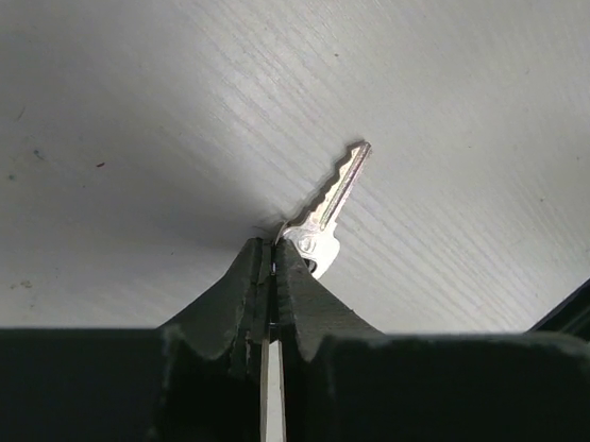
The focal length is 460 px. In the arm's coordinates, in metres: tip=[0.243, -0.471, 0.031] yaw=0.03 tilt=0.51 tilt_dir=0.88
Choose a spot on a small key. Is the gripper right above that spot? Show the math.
Small key: pixel (310, 234)
Where the gripper would land: (270, 242)
Gap right in the image ~ 0.013 m
Gap up in the image ~ 0.003 m
Image right, in the arm's axes = (cos(yaw), sin(yaw)) = (cos(0.03), sin(0.03)) = (1.000, 0.030)
Image up, in the arm's axes = (-sin(yaw), cos(yaw)) = (-0.030, 1.000)
Move = gap right * image right + gap up * image up = 0.013 * (1.000, 0.030) + 0.003 * (-0.030, 1.000) = (0.013, 0.003) m
New position = tip + move = (0.243, -0.471) + (0.013, 0.003) = (0.256, -0.468) m
Distance to move = sqrt(0.013**2 + 0.003**2) = 0.013 m
Lined up (within 0.02 m)? 0.013 < 0.02, so yes
